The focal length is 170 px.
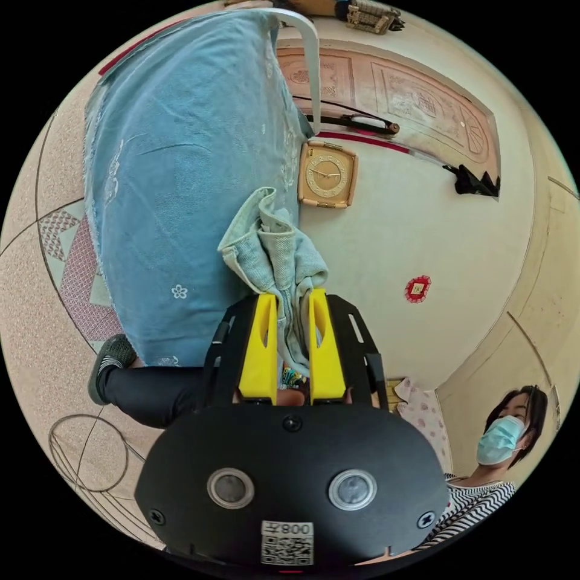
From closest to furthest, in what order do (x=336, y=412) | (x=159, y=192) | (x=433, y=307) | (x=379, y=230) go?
(x=336, y=412), (x=159, y=192), (x=379, y=230), (x=433, y=307)

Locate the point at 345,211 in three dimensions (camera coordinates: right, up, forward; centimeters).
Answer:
(35.0, 55.5, 100.7)

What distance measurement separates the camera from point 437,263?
3.526 ft

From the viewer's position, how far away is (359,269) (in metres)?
1.220

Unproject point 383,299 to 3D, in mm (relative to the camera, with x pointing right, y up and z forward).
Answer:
(785, -32, 1330)

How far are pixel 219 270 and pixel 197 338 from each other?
0.138 meters

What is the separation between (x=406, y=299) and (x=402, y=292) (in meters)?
0.094

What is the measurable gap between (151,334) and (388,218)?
4.313 feet

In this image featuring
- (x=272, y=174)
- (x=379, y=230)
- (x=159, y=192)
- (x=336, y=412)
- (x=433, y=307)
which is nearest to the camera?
(x=336, y=412)

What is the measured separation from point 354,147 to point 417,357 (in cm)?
222.2

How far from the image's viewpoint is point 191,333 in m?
0.256

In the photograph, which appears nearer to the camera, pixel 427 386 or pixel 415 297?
pixel 415 297

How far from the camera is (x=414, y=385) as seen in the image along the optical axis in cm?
185.1

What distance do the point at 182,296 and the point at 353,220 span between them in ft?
3.684

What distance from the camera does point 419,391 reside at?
1769 millimetres

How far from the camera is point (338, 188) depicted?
0.879 metres

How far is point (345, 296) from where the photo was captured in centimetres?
135.3

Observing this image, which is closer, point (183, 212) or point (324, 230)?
point (183, 212)

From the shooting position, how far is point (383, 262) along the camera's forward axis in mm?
1160

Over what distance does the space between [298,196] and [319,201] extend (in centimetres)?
13.5

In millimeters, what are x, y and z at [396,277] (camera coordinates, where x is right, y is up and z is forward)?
(834, 144, 1211)

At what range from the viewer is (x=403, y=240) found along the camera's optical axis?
104.4 cm

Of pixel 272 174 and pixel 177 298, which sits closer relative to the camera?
pixel 177 298
